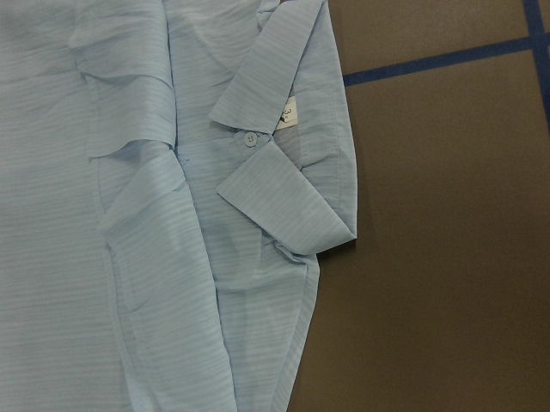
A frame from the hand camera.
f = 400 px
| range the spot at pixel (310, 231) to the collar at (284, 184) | 4.4 centimeters |
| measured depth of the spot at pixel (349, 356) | 28.5 centimeters |
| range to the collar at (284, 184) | 31.8 centimeters |
